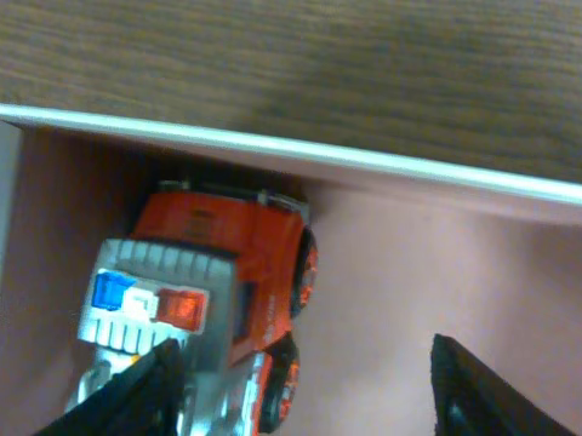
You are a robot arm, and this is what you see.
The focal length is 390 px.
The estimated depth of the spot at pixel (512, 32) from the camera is 6in.
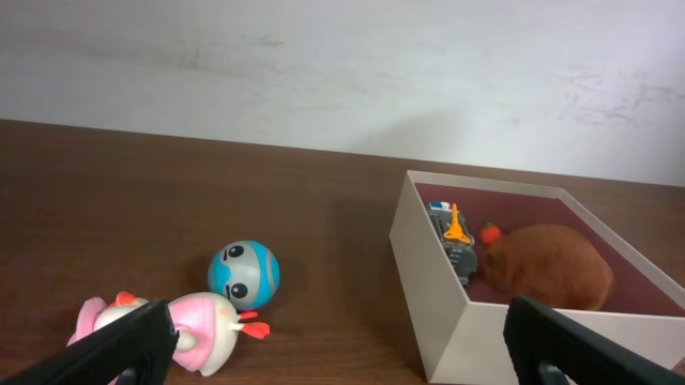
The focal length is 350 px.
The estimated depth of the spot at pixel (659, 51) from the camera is 24in.
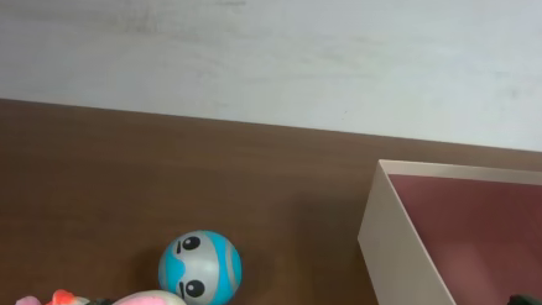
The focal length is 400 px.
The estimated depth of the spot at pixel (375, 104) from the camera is 24in.
